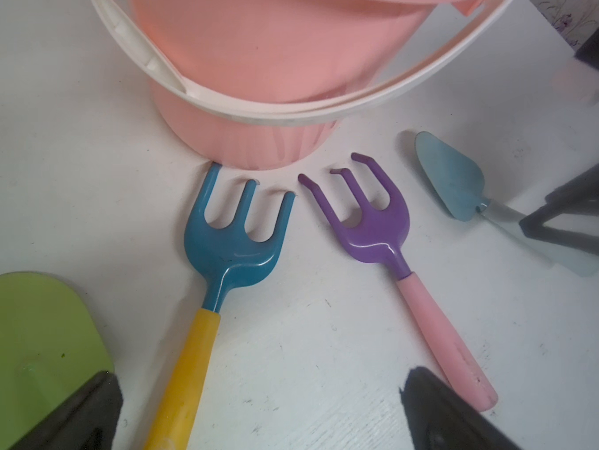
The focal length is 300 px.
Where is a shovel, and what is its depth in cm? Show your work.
Location: (456, 176)
Opposite edges: (416, 152), (563, 266)
Size in the image = √((563 - 416)² + (266 - 152)²) = 186 px
Real size ≈ 19.1 cm
Distance = focal length · real size / size in the image = 300 · 19.1 / 186 = 30.8 cm
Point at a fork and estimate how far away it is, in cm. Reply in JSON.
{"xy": [373, 240], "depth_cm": 24.5}
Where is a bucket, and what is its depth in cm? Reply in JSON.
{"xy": [261, 39], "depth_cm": 12.5}
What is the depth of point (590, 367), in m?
0.28
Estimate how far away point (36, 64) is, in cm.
25.0
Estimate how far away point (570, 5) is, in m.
0.53
